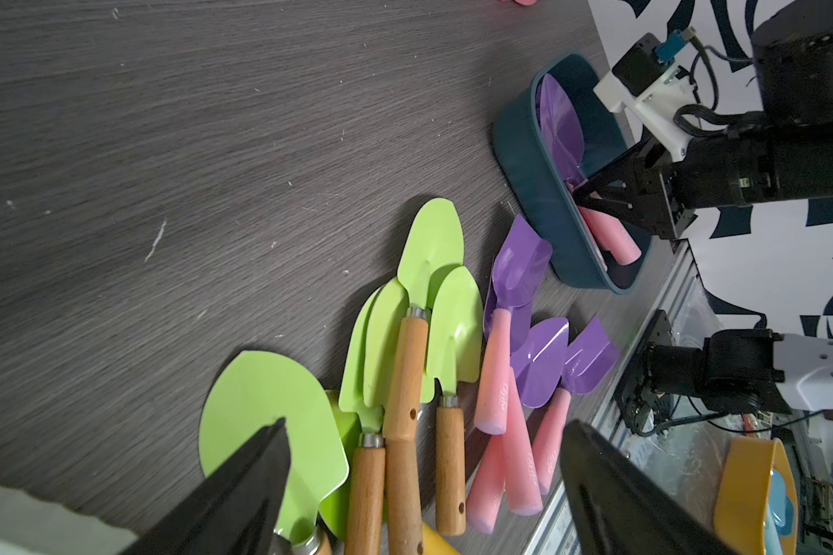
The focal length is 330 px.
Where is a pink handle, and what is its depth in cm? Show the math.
Location: (496, 362)
Opposite edges: (489, 433), (502, 308)
Size in the image = sqrt((502 - 489)^2 + (433 - 308)^2) = 126 px
Real size: about 10.1 cm
Distance from the camera = focal length * real size / size in the image = 330 * 10.1 / 126 = 26.5 cm
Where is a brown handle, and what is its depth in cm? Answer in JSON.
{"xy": [451, 434], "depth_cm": 25.2}
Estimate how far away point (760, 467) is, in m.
0.577
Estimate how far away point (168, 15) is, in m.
0.198
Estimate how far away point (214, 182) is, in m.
0.201
